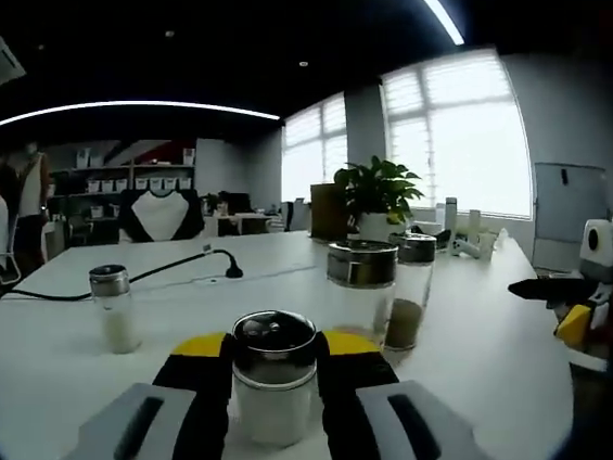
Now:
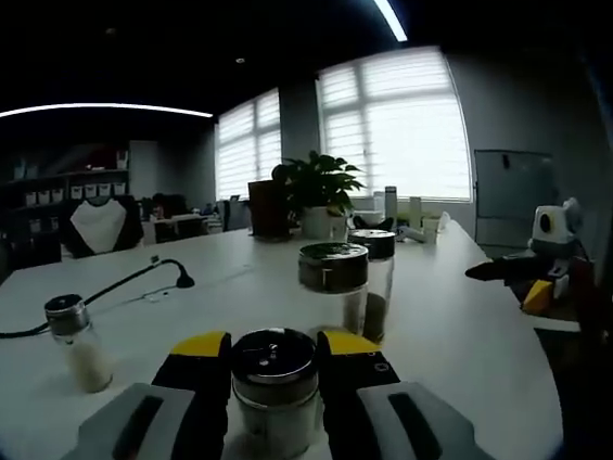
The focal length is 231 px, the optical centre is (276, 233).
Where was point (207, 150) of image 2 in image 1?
[274, 152]
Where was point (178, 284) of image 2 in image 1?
[227, 274]
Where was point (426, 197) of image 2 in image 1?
[487, 212]
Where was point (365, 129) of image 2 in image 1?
[428, 137]
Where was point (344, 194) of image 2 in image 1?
[404, 203]
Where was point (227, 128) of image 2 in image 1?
[294, 131]
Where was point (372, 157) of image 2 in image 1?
[435, 167]
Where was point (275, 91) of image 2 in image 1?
[340, 96]
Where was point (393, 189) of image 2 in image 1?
[453, 200]
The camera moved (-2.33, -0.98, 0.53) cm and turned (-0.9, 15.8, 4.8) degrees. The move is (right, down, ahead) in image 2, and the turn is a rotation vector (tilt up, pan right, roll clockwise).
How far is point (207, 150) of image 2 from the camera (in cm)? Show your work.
Match in image 1: (274, 152)
Lens distortion: too large to triangulate
Estimated depth: about 412.6 cm
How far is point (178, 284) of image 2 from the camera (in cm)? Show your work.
Match in image 1: (227, 274)
Lens distortion: too large to triangulate
Estimated depth: about 41.6 cm
